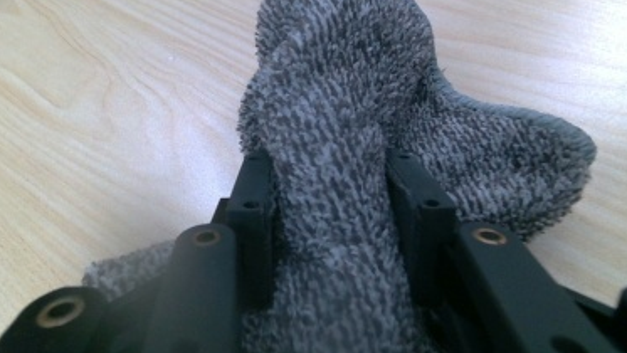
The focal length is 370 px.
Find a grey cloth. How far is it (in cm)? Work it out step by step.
Location: (352, 96)
Endpoints: (271, 155), (594, 155)
Apparent size = 594 - 271 = 323 px
True size ≈ 7.7 cm
Distance = focal length · true size / apparent size = 370 · 7.7 / 323 = 8.8 cm
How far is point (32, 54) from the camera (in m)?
0.179
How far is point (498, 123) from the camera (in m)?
0.095
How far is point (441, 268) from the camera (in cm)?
7.1
